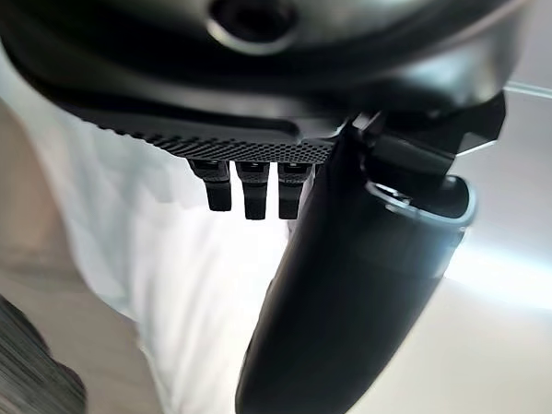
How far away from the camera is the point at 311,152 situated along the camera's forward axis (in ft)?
0.290

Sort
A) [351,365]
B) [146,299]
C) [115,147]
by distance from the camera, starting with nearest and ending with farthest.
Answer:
[351,365]
[115,147]
[146,299]

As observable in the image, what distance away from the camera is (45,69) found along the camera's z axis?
5.2 cm

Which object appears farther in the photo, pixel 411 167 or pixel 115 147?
pixel 115 147

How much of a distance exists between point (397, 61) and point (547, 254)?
108.2 cm

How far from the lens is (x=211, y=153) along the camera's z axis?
88 millimetres

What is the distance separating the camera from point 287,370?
0.073 m

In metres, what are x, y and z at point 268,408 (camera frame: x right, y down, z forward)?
(-0.002, 0.059, 0.080)

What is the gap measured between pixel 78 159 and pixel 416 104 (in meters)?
0.198

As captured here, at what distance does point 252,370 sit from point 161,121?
0.071 m

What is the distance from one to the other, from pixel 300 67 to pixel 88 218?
0.222 m

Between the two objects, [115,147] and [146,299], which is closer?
[115,147]

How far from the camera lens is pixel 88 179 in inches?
7.40

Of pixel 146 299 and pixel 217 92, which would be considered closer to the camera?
pixel 217 92

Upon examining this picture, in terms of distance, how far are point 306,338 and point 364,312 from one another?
0.65 inches

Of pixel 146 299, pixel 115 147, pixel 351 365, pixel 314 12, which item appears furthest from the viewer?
pixel 146 299

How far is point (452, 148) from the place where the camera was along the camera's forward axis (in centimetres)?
5.7

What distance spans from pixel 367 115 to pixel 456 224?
0.029 meters

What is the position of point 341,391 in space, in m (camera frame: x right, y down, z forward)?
(0.018, 0.050, 0.073)

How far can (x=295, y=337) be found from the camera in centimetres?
6.9

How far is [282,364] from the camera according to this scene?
2.87 inches

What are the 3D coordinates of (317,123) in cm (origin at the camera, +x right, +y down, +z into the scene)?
(1.0, -1.9, 6.5)

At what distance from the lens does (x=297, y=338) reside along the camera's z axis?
6.9cm
